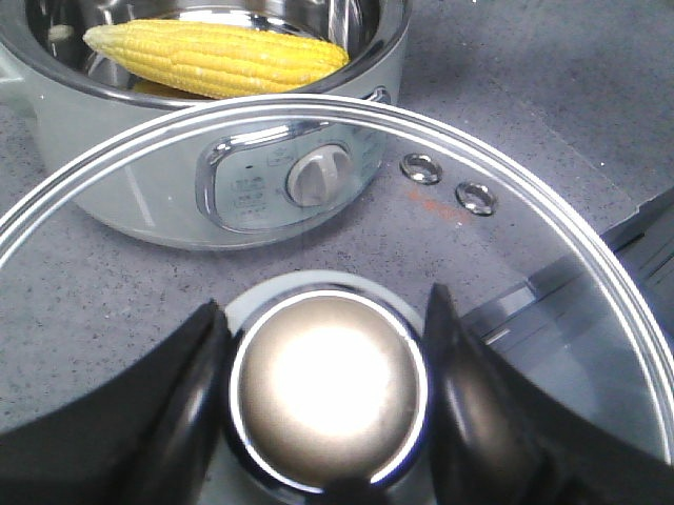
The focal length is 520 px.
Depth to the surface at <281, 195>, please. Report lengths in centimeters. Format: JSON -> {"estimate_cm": 28.4}
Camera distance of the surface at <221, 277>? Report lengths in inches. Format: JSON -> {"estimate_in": 13.4}
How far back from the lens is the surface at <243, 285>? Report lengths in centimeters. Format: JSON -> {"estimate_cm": 33.7}
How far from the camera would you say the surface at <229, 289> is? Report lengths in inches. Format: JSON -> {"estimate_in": 13.2}
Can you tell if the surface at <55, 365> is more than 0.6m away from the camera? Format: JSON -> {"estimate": false}
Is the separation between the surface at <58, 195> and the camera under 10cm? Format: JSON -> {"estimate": false}
